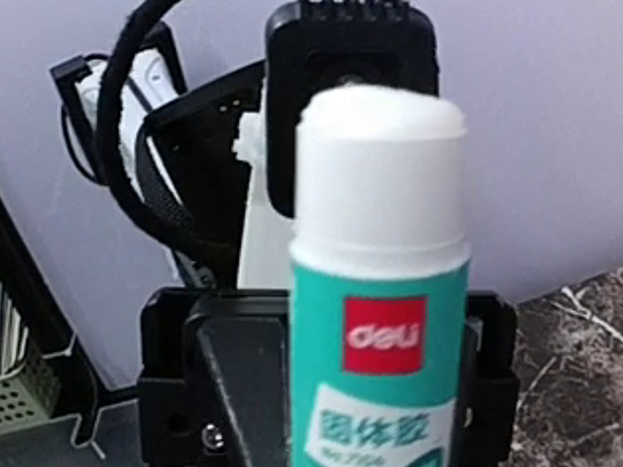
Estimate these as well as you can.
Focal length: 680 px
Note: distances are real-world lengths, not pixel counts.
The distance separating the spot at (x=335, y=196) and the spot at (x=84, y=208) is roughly 56.4cm.
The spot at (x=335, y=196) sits 7.3cm from the camera.
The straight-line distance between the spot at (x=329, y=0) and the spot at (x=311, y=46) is 1.1cm.
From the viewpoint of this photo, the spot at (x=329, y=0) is 13.4cm away.
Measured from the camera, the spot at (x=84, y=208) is 59.5cm away.
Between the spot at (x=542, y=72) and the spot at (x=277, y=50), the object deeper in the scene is the spot at (x=542, y=72).
